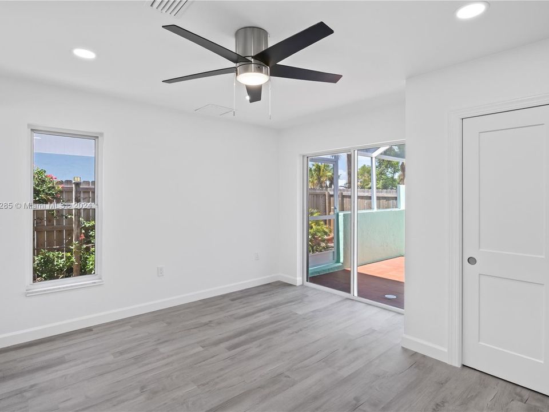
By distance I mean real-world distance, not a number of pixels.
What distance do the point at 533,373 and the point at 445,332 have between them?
0.61 metres

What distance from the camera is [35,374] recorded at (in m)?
2.62

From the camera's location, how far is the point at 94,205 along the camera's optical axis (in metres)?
3.70

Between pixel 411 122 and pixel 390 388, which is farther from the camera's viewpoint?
pixel 411 122

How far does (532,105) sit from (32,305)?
4711mm

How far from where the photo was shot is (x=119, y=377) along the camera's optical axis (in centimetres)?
257

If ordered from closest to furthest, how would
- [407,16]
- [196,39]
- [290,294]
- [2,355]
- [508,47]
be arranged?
[196,39] → [407,16] → [508,47] → [2,355] → [290,294]

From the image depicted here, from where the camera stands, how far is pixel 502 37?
2.25m

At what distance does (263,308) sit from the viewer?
4.10m

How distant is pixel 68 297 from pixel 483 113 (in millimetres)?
4311

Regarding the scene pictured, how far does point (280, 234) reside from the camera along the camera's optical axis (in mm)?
5460

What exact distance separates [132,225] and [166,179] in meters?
0.70

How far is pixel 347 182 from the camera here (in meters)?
4.64

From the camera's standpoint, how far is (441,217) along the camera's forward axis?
2.80 metres

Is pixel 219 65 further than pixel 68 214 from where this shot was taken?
No

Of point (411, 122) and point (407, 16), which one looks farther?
point (411, 122)

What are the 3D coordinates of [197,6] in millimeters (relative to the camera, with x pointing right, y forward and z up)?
(-455, 1911, 1179)

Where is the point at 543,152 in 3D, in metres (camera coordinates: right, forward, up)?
(1.93, 2.29, 0.38)

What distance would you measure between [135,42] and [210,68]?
2.11ft

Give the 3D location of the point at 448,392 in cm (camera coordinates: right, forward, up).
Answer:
(127, 235, -136)

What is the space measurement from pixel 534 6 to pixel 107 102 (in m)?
3.86

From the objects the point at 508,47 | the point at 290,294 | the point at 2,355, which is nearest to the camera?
the point at 508,47

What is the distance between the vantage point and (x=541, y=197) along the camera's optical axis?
90.9 inches
